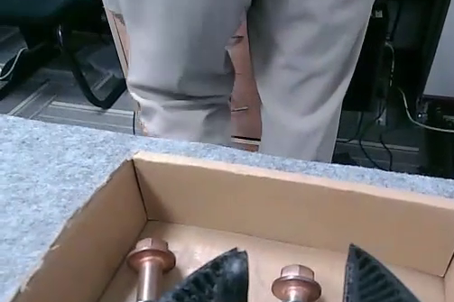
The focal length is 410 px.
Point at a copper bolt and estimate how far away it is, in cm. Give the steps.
Location: (151, 257)
Endpoints: (137, 272), (174, 262)
Apparent span = √((174 - 137)² + (272 - 262)²) = 38 px
Real span ≈ 1.6 cm
Distance = focal length × real span / apparent span = 410 × 1.6 / 38 = 17.3 cm
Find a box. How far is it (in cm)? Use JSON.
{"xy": [209, 207], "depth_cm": 19.3}
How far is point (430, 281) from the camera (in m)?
0.18
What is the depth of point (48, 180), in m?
0.23
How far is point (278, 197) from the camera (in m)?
0.18
